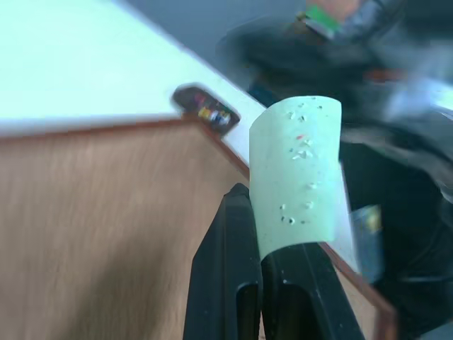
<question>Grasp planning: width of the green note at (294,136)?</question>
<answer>2.5 centimetres</answer>
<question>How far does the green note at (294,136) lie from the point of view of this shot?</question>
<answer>7.7 centimetres</answer>
